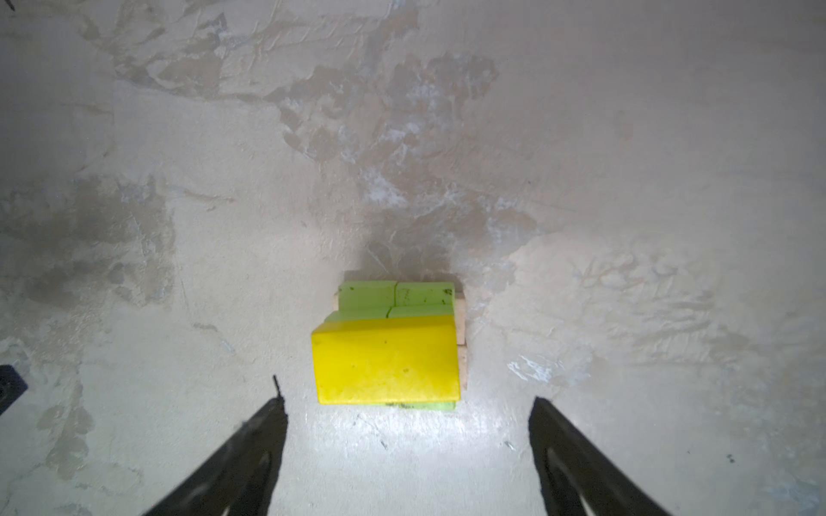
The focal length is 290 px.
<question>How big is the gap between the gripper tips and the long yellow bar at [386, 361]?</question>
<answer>2.7 centimetres away.</answer>
